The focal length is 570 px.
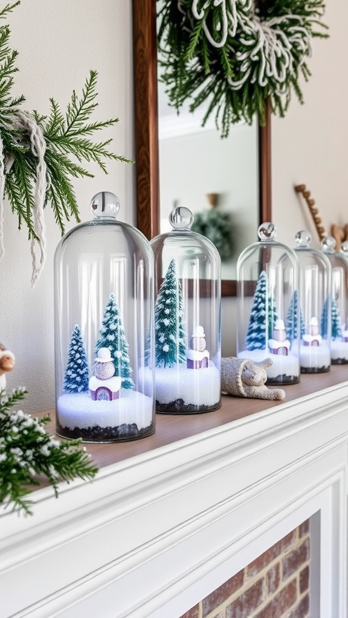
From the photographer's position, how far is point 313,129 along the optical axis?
1.75 m

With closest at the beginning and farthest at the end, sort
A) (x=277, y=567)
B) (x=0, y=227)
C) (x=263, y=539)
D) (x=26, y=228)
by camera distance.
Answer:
(x=0, y=227) → (x=26, y=228) → (x=263, y=539) → (x=277, y=567)

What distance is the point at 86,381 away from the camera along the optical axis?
0.69m

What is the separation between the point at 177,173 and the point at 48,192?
435mm

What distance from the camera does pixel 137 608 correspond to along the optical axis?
69 centimetres

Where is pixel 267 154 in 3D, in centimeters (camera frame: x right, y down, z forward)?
(24, -39, 143)

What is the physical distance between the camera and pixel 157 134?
1.04m

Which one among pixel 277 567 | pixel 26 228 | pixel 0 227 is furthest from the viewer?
pixel 277 567

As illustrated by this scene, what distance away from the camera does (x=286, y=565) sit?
125 centimetres

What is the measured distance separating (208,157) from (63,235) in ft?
1.76

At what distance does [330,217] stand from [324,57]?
0.51 m

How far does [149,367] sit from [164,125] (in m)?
0.54

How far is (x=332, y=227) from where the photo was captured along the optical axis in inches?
73.0

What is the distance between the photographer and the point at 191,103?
1.17 m

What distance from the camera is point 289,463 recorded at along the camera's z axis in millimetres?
988

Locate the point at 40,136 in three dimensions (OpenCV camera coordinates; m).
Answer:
(-0.16, -0.21, 0.67)

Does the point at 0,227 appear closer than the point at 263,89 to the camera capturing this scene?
Yes

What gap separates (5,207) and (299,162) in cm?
111

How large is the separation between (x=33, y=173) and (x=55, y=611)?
1.62ft

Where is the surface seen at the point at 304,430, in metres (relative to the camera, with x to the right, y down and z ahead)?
(0.23, 0.21, 0.98)

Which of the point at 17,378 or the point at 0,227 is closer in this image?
the point at 0,227

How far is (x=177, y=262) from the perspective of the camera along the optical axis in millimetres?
848

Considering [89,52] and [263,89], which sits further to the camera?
[263,89]
